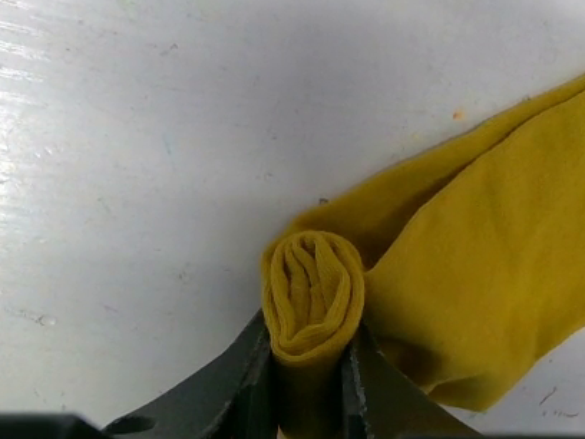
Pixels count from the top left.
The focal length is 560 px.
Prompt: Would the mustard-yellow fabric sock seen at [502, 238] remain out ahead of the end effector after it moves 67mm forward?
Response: No.

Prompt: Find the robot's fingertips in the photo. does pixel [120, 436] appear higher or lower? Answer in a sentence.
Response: In the photo, pixel [120, 436] appears lower than the robot's fingertips.

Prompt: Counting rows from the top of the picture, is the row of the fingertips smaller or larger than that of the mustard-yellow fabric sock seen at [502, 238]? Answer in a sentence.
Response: The row number is larger for the fingertips.

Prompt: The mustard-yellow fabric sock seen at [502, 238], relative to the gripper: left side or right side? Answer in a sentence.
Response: That's right.

